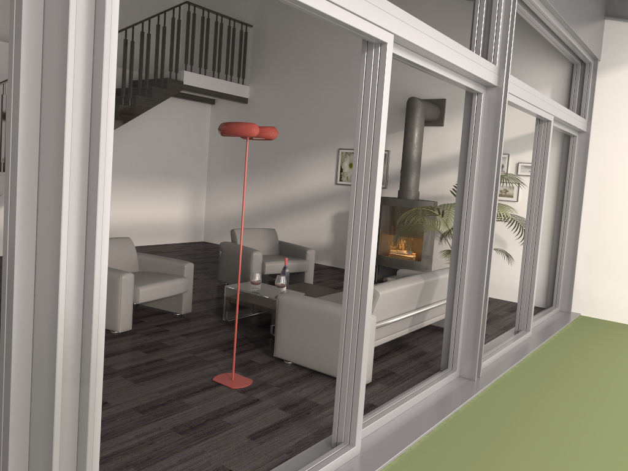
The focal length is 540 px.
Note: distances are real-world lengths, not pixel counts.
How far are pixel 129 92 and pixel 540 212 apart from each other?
593cm

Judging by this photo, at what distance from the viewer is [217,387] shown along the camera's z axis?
3.69m

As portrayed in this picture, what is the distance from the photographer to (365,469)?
2.75 metres

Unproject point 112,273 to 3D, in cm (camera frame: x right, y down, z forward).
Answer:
(-171, 51, 462)

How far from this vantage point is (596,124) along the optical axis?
653 centimetres

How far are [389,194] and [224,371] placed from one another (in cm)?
485

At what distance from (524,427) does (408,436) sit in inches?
32.5

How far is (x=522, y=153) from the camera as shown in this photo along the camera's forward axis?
7.05 m

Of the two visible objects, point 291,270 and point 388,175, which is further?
point 388,175

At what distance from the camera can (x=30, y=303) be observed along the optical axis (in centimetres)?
150

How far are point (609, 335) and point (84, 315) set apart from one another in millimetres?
5785

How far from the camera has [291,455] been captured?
2.88 metres

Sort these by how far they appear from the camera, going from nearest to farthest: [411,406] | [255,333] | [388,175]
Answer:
[411,406] → [255,333] → [388,175]

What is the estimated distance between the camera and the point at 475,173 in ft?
13.2

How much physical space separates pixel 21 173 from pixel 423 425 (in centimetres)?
273

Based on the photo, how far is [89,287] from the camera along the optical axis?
152cm

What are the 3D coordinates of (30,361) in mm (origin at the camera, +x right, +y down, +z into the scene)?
(-789, 409, 1512)

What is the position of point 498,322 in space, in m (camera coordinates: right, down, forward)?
(2.05, 1.19, 6.02)

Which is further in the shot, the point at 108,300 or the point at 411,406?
the point at 108,300

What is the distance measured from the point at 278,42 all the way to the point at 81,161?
854cm

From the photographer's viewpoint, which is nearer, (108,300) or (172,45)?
(108,300)

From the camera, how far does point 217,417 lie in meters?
3.24

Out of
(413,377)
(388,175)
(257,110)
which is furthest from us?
(257,110)
